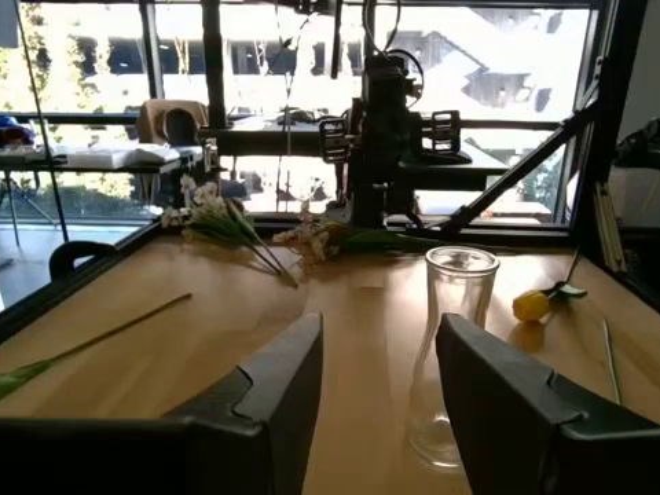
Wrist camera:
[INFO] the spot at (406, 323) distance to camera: 0.50 metres
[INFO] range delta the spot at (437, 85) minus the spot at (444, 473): 3.01 metres
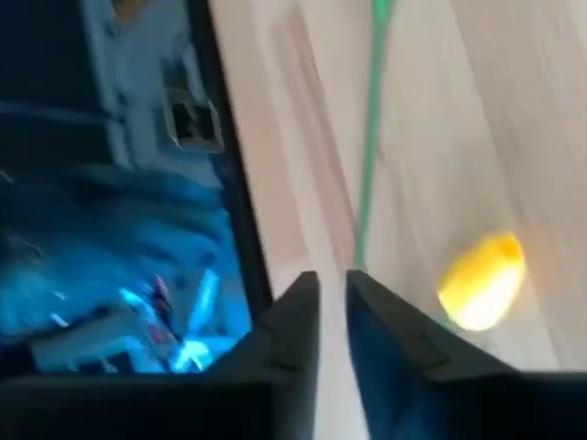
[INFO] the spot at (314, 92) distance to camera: 0.27 metres
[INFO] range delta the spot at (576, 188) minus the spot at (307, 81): -0.10 metres
